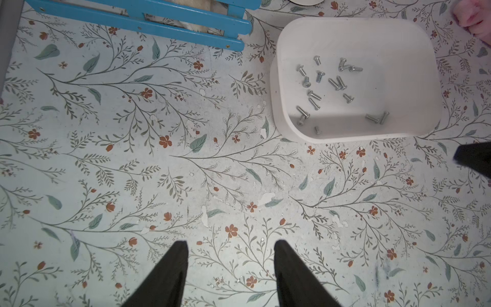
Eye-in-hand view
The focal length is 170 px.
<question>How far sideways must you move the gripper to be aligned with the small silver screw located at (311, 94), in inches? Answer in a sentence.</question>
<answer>It's 5.1 inches right.</answer>
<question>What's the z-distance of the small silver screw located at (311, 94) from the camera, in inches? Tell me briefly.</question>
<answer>Looks like 11.5 inches.</answer>
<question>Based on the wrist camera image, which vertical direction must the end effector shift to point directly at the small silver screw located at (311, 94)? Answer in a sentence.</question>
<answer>Go up to aim at the small silver screw located at (311, 94).</answer>
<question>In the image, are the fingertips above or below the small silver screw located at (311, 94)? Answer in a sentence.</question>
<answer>In the image, the fingertips are below the small silver screw located at (311, 94).</answer>
